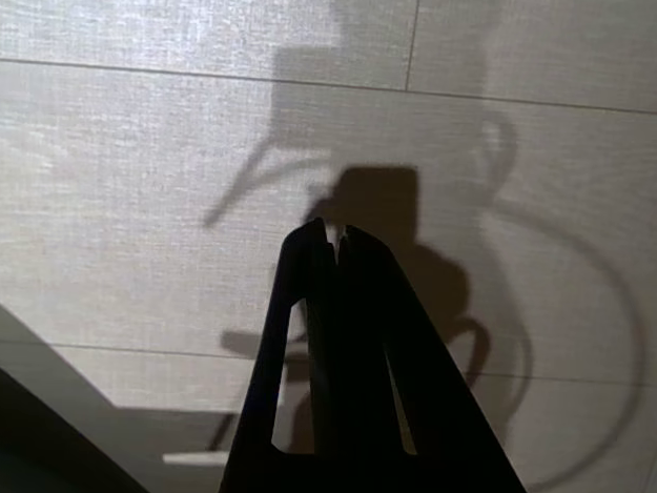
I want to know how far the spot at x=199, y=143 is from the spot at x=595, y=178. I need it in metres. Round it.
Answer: Approx. 0.26 m.
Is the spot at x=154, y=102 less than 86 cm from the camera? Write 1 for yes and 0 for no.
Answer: 1
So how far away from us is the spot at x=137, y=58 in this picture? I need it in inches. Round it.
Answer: Approx. 16 in.
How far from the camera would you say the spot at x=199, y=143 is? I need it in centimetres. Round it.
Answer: Approx. 44 cm.
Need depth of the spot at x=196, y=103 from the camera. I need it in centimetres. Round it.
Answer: Approx. 43 cm.
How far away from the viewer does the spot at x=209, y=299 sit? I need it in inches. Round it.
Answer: Approx. 19 in.
